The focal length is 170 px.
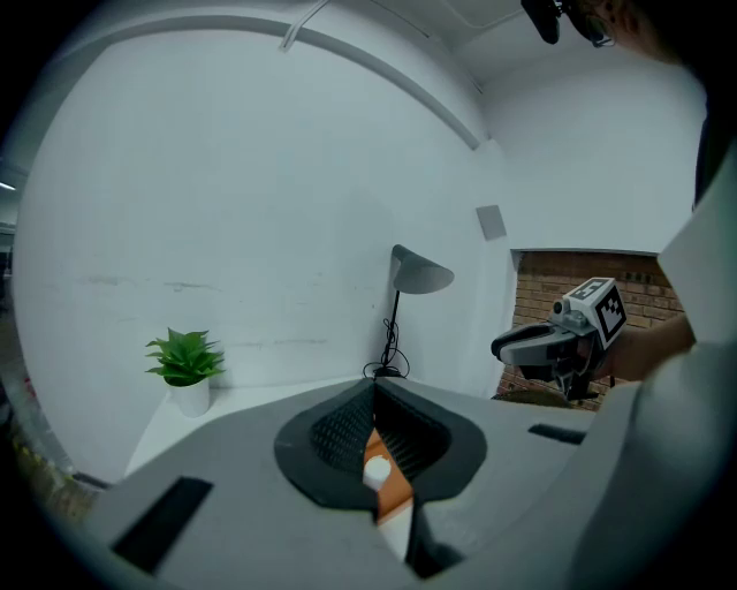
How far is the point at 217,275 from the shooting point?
367mm

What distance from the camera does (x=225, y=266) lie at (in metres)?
0.38

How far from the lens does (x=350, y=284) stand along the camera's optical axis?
56.7 cm

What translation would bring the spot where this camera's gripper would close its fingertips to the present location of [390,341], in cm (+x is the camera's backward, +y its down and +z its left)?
(-50.8, 12.3, -7.2)

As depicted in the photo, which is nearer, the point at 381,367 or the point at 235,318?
the point at 235,318

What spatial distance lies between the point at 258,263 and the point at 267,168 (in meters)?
0.27

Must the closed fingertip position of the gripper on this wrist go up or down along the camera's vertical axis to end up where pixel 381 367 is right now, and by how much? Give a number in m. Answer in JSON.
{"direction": "down", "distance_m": 0.234}

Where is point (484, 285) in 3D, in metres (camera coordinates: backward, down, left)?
(-1.022, -0.052, -0.755)

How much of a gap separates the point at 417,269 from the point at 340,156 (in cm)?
46.7

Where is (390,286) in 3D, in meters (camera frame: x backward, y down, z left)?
(-0.650, -0.026, -0.082)

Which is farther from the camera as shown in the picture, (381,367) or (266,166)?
(381,367)

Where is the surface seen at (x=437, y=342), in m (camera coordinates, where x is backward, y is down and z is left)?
(-0.841, 0.255, -0.348)

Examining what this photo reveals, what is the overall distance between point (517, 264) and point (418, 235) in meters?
0.87

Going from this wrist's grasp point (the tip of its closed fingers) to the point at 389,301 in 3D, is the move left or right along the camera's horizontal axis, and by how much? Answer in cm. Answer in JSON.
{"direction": "right", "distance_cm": 7.1}

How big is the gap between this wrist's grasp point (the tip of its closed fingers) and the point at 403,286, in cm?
35.1

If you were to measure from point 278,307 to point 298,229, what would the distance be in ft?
0.75

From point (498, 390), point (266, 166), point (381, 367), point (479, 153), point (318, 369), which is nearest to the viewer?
point (266, 166)

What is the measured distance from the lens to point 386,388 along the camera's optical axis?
0.09 meters

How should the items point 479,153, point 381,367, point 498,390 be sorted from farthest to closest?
point 498,390 → point 479,153 → point 381,367

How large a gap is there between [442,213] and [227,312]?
37.00 inches

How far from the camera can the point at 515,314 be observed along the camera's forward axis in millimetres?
997

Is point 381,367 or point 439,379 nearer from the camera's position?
point 381,367

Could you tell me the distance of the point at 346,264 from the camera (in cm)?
55.1

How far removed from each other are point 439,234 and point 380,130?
521mm

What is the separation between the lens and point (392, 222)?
0.62m

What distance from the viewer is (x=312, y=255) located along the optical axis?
1.621 feet

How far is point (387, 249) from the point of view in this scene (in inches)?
24.64
